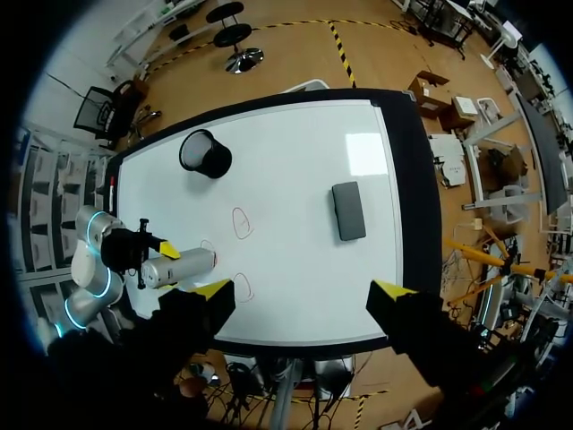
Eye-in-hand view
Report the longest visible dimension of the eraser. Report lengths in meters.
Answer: approx. 0.109 m
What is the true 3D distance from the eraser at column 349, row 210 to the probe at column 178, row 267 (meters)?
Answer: approx. 0.331 m
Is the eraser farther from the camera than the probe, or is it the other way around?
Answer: the eraser
